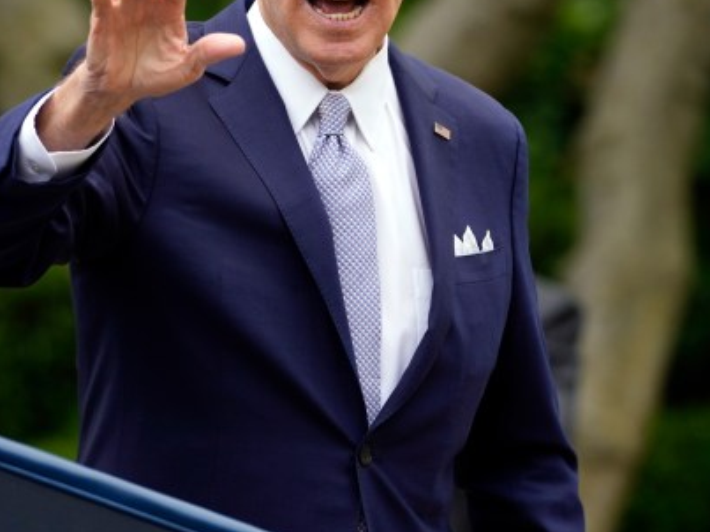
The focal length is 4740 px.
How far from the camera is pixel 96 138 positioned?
5.71 metres

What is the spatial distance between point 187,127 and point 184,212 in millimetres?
148

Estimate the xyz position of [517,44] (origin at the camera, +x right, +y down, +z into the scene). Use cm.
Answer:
(50, -69, 1472)

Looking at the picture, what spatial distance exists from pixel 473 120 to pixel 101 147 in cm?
103

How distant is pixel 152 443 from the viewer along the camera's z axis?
238 inches

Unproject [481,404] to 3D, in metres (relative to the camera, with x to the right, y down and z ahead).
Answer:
(0.18, 0.20, 6.71)

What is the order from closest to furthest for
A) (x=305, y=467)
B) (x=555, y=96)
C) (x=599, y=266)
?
(x=305, y=467) < (x=599, y=266) < (x=555, y=96)

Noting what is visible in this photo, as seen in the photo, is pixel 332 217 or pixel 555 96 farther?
pixel 555 96

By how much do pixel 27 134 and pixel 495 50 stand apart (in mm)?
9020

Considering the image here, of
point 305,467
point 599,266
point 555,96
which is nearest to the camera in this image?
point 305,467

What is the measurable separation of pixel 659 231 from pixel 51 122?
9791mm

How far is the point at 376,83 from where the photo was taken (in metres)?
6.50

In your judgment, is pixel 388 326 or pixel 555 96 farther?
pixel 555 96

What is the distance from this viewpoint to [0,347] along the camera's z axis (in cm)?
2063

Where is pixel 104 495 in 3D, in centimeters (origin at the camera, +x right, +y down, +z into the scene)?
(-25, 23, 475)

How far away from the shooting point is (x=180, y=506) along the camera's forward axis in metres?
4.81

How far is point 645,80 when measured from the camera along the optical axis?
1524cm

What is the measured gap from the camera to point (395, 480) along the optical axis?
6.16 m

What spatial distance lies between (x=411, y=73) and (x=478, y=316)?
17.3 inches

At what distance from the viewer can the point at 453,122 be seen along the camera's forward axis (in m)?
6.61

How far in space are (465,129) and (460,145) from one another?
6cm

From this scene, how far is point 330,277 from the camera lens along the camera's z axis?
19.9ft

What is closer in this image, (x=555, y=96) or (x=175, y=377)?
(x=175, y=377)
